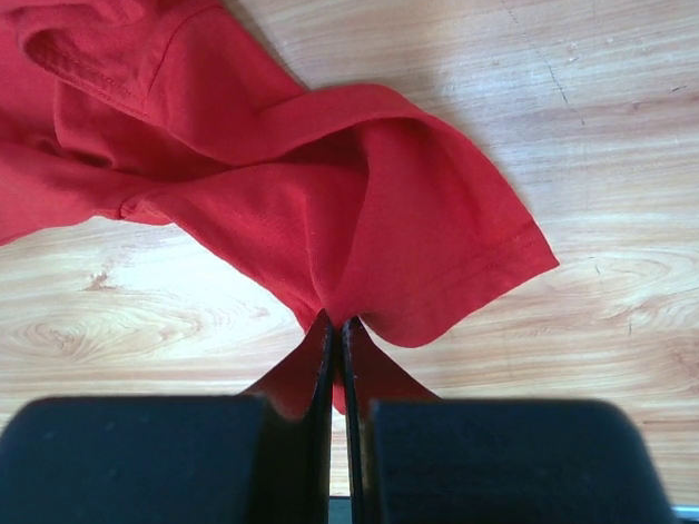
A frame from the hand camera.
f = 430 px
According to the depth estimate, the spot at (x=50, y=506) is 3 cm from the camera.
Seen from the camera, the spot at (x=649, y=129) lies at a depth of 19 cm.
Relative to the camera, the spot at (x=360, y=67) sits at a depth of 19 cm.
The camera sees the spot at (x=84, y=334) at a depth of 30 cm.
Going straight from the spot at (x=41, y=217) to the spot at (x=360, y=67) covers 20 cm.
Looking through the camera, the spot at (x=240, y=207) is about 20 cm away.
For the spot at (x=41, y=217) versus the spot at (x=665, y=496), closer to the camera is the spot at (x=665, y=496).
